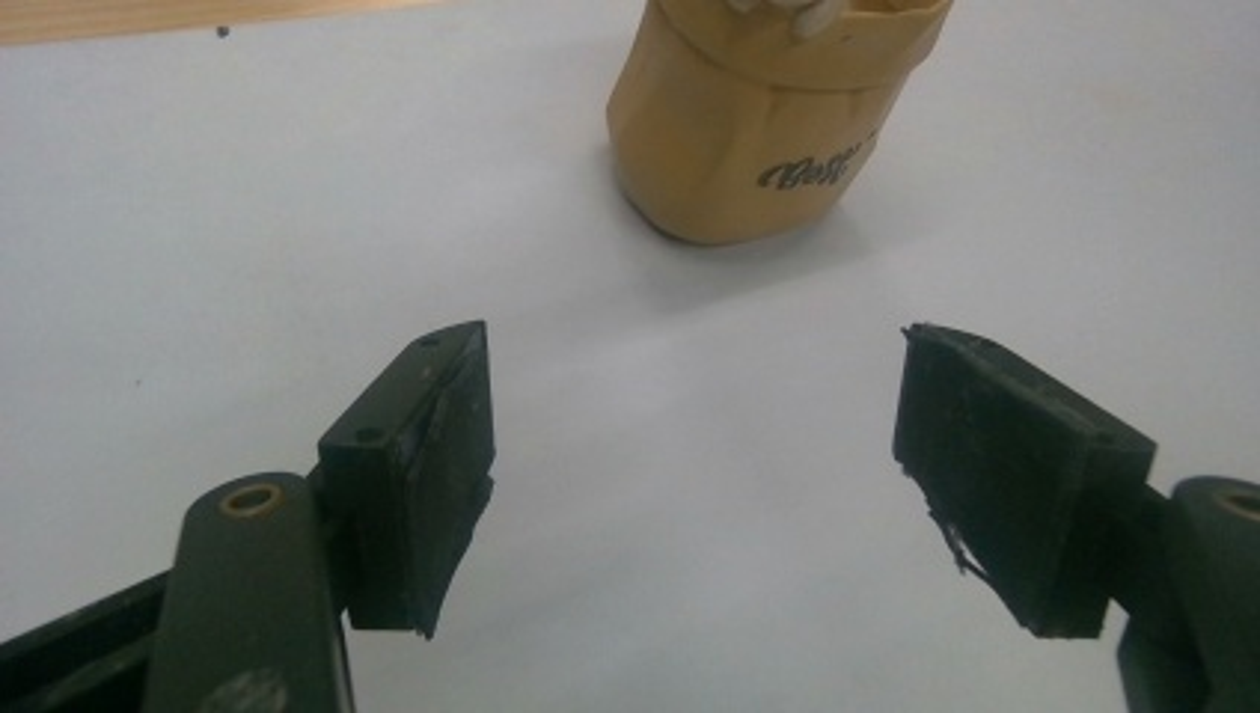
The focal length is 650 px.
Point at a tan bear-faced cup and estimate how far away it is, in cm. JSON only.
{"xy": [759, 84], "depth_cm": 15.7}
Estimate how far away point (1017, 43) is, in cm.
31.4
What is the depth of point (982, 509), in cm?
8.4
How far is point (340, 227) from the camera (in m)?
0.192
